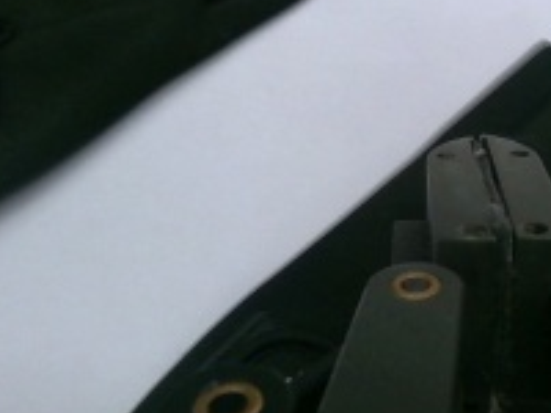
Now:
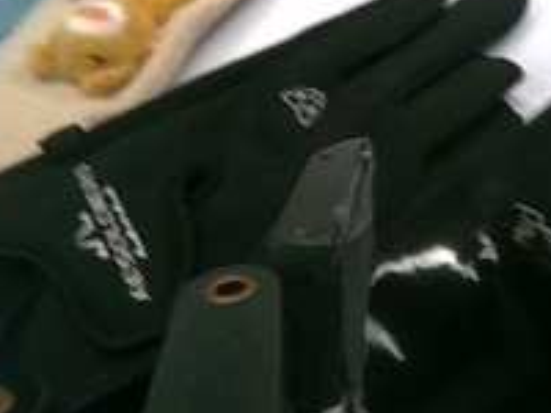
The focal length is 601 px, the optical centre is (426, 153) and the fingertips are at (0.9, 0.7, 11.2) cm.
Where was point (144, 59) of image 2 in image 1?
out of view
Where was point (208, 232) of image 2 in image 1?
[4, 70]
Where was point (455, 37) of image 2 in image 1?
out of view
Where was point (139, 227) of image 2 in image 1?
out of view
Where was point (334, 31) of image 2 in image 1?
out of view
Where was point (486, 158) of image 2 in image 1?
[265, 0]
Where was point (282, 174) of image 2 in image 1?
[76, 21]
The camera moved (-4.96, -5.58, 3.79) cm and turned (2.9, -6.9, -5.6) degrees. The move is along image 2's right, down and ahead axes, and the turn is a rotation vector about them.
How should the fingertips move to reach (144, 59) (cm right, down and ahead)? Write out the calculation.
Same point in image 1: out of view, so can't triangulate
Estimated depth ≈ 23.4 cm
Right of the camera = (x - centre x) · depth / focal length = (144 - 426) · 23.4 / 601 = -11.0 cm
Down from the camera = (y - centre y) · depth / focal length = (59 - 153) · 23.4 / 601 = -3.7 cm
Offset = (right, down, depth) - fingertips = (-11.0, -3.7, 23.4) - (0.9, 0.7, 11.2) = (-11.9, -4.4, 12.2) cm
If I closed now, would that point be between the fingertips? no
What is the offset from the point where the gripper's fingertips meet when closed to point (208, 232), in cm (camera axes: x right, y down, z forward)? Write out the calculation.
Same point in image 1: (4, 70)
Lens distortion: small
With the camera's turn undone = (4, 70) rotated by (-2.9, 6.9, 5.6) degrees = (114, 71)
Shift in y = 71 - 232 = -161 px
Pixels from centre = 71 - 153 = -82 px
Depth = (focal length · move down - pixels from centre · move ahead) / shift = (601 · (-5.58) - (-82) · 3.79) / (-161) = (-3353.58 - (-310.78)) / (-161) = -3042.8 / (-161) = 18.9 cm
Right of the camera = (x - centre x) · depth / focal length = (208 - 426) · 18.9 / 601 = -6.9 cm
Down from the camera = (y - centre y) · depth / focal length = (232 - 153) · 18.9 / 601 = 2.5 cm
Offset = (right, down, depth) - fingertips = (-6.9, 2.5, 18.9) - (0.9, 0.7, 11.2) = (-7.8, 1.8, 7.7) cm
If I closed now, would that point be between the fingertips? no
